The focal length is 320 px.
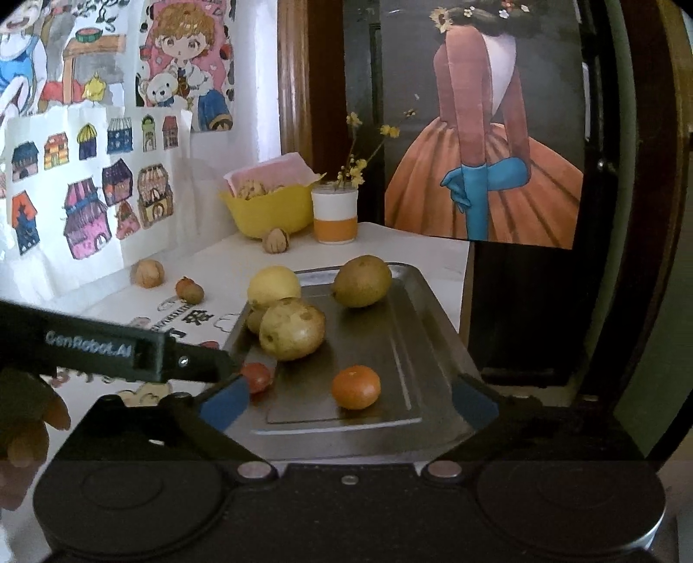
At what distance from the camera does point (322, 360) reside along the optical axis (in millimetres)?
271

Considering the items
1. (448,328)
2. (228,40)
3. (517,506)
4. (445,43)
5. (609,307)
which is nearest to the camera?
(517,506)

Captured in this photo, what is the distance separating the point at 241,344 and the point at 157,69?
500 millimetres

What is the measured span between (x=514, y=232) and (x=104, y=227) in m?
0.961

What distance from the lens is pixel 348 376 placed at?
0.211 metres

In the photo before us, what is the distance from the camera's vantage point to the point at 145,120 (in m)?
0.393

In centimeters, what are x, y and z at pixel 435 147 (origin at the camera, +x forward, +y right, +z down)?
(78.3, 23.1, -40.9)

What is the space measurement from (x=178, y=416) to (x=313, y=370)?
18.8cm

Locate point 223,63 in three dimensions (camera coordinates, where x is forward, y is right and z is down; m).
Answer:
(0.507, -0.266, -0.494)

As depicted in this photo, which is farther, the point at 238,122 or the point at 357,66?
the point at 357,66

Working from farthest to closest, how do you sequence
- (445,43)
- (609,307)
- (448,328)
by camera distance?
(609,307), (445,43), (448,328)

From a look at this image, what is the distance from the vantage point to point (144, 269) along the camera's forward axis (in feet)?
1.369

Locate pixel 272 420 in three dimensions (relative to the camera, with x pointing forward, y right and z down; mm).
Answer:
(210, -54, 84)

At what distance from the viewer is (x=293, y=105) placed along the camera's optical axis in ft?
2.004

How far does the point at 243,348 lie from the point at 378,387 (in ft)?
0.463

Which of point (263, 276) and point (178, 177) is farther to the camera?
point (178, 177)

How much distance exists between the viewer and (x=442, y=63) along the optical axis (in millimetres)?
667

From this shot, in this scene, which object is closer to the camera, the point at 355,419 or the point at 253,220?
the point at 355,419

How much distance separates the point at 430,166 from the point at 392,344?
686mm

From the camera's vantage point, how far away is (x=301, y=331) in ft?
0.820

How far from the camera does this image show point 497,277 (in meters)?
0.910

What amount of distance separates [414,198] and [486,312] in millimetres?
424

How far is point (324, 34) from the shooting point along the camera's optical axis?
59.3cm
